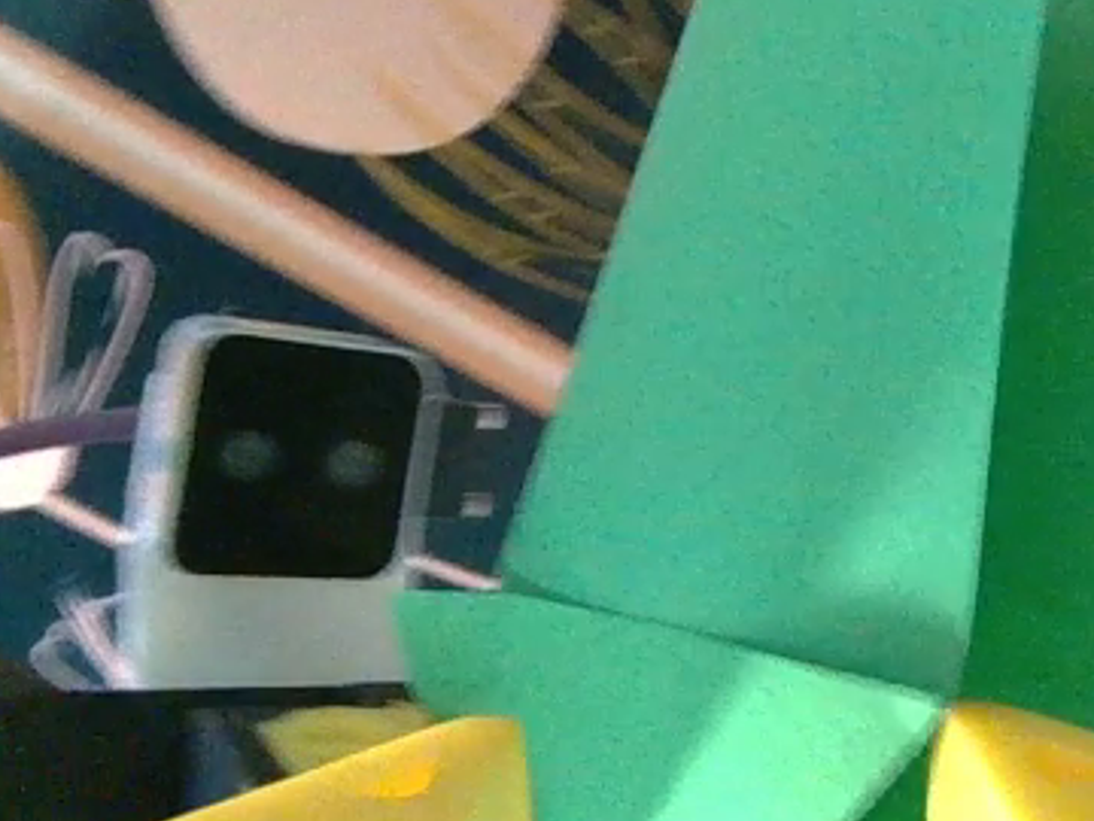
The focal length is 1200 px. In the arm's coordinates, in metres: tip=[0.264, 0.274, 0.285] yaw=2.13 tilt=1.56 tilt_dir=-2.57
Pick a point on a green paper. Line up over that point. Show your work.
Green paper: at (706, 767)
Going straight down, the gripper lands at: (788, 809)
Error right in the image ≈ -0.007 m
Error up in the image ≈ 0.008 m
Image right, in the arm's axes = (cos(yaw), sin(yaw)) = (cos(2.13), sin(2.13)) = (-0.531, 0.848)
Image up, in the arm's axes = (-sin(yaw), cos(yaw)) = (-0.848, -0.531)
Move = error right × image right + error up × image up = -0.007 × (-0.531, 0.848) + 0.008 × (-0.848, -0.531) = (-0.003, -0.010) m
Goal = tip + move = (0.264, 0.274) + (-0.003, -0.010) = (0.261, 0.264) m
Length of the move = √((-0.003)² + (-0.010)²) = 0.010 m
Lined up before the move (within 0.02 m)? 0.010 < 0.02, so yes
